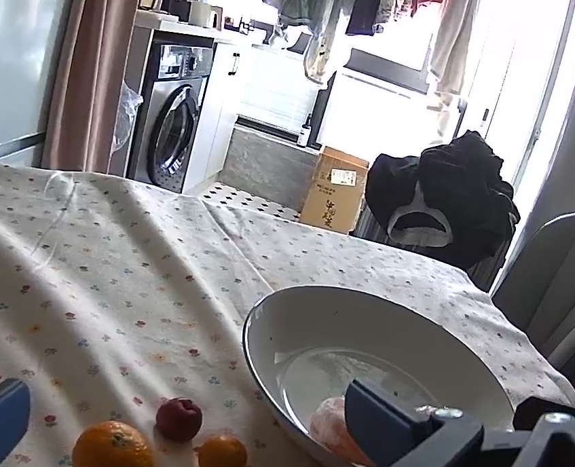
measured distance the surface at (x=170, y=145) to the surface at (x=91, y=85) (cm): 82
depth order the surface at (x=263, y=421) vs the surface at (x=218, y=143) - farther: surface at (x=218, y=143)
range the surface at (x=154, y=81) to the surface at (x=263, y=421) (cm): 159
greater camera distance (the surface at (x=170, y=145), the surface at (x=154, y=81)): surface at (x=170, y=145)
spatial distance the surface at (x=475, y=387) to the surface at (x=218, y=143) (cm): 249
the surface at (x=91, y=85) range from camera (cm): 119
farther target (the surface at (x=475, y=387), the surface at (x=489, y=356)): surface at (x=489, y=356)
